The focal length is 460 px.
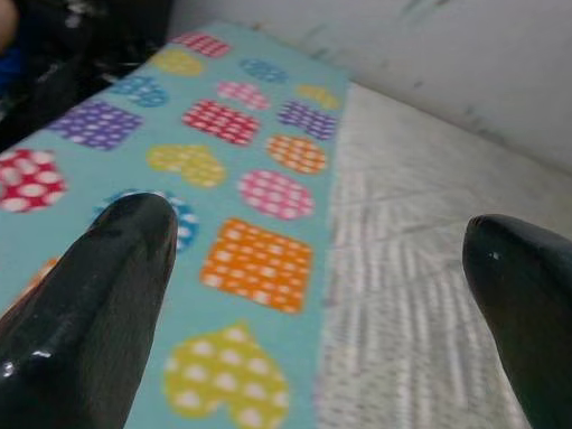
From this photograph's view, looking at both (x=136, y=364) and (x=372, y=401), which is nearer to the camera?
(x=136, y=364)

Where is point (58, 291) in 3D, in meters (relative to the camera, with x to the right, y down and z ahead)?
(-0.031, 0.011, 0.064)

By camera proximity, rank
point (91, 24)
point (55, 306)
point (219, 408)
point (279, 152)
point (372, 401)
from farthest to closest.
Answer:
point (91, 24)
point (279, 152)
point (372, 401)
point (219, 408)
point (55, 306)

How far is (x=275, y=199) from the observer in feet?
2.37

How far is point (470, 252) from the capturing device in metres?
0.10

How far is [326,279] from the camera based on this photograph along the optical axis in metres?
0.62

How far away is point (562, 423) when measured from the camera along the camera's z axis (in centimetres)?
6.9

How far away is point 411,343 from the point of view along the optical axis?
1.931 ft

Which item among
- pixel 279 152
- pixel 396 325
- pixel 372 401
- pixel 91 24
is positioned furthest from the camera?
pixel 91 24

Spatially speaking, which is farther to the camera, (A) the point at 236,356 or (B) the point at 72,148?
(B) the point at 72,148

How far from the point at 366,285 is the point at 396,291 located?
4.8 cm

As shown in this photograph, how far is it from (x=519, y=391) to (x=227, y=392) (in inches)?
15.90

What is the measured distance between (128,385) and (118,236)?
0.082 feet

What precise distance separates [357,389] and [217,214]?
296 mm

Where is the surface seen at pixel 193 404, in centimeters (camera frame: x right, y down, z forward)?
(-8.5, 17.5, 42.7)

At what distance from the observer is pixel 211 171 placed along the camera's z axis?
2.369ft

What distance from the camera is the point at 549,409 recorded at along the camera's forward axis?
0.238ft

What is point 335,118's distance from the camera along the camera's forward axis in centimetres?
106.2

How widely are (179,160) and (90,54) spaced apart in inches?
17.04

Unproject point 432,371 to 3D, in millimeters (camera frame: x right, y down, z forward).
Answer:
(181, 193, 563)

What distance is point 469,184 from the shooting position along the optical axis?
3.470ft

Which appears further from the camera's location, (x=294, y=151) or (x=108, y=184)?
(x=294, y=151)

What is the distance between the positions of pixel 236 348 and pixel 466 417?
276 mm
